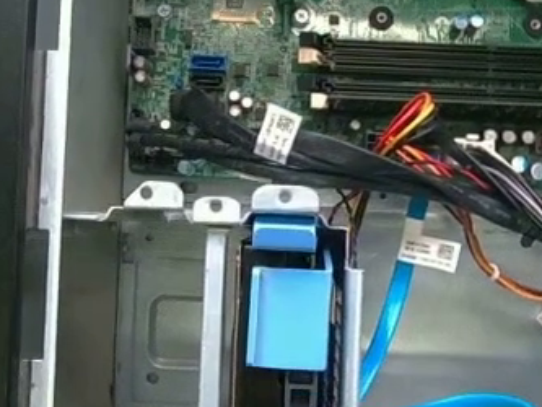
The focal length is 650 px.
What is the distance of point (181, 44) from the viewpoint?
31.2 cm

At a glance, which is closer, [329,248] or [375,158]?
[329,248]

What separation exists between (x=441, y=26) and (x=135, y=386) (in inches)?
9.13

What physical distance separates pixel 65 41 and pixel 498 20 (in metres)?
0.225

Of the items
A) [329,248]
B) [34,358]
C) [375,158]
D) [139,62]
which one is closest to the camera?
[34,358]

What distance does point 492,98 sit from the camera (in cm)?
30.1

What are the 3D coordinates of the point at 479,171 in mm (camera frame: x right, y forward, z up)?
(83, 257, 13)

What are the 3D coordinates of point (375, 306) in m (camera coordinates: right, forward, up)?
(0.052, 0.324, -0.052)

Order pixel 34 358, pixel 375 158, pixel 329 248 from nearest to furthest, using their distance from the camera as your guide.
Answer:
1. pixel 34 358
2. pixel 329 248
3. pixel 375 158

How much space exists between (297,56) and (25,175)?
182mm

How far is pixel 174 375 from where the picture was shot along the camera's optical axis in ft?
1.058

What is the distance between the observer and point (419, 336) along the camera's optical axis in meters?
0.325

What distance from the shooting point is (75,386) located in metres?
0.247

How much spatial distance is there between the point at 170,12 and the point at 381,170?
14.1 cm

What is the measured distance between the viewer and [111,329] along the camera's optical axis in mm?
306

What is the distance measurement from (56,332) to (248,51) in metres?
0.188

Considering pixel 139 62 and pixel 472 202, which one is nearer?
pixel 472 202

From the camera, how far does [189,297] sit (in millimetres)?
324

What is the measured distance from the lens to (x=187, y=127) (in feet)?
1.008

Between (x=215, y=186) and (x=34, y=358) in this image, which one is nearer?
(x=34, y=358)

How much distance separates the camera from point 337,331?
18.0 cm

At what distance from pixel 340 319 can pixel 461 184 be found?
10.2 centimetres

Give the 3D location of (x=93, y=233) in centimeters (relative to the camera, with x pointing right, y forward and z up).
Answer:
(-7.5, 27.4, -1.3)
